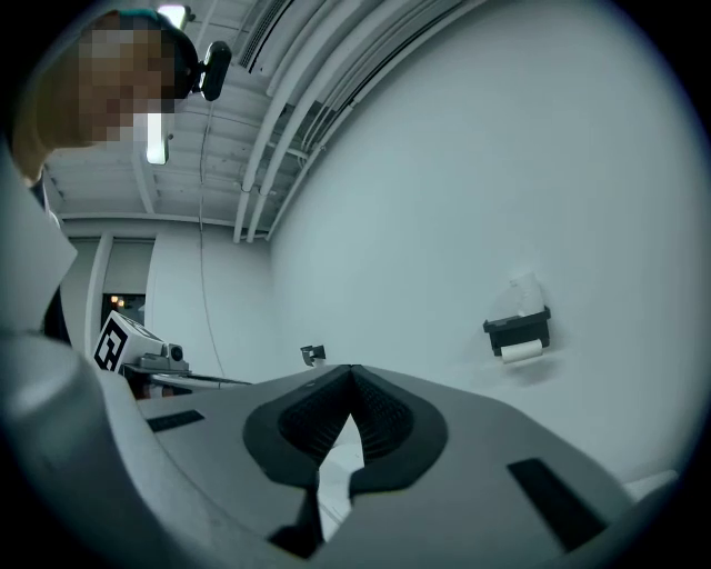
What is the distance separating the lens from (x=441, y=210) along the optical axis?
54.7cm

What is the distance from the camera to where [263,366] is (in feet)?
5.74

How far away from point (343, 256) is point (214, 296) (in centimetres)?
185.9

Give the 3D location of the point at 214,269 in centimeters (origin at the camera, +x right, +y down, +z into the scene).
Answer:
(-183.2, -14.5, 182.3)

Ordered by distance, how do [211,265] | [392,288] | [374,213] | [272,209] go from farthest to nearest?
1. [272,209]
2. [211,265]
3. [374,213]
4. [392,288]

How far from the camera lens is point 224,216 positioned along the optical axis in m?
2.00

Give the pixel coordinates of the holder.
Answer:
[517, 330]

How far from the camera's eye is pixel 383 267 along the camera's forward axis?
0.75 meters

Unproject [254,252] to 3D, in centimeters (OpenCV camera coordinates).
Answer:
(-146.1, -40.6, 222.7)

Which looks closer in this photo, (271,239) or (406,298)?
(406,298)

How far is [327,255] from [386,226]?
505mm

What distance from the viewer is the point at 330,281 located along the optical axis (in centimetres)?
107.3

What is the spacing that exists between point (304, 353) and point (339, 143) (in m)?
1.59

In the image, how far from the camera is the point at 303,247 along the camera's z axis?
4.657 feet

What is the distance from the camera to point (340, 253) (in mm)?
1001

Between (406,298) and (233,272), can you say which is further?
(233,272)

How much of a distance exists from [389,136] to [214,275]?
237.5 cm

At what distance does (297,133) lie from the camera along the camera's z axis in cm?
126.2
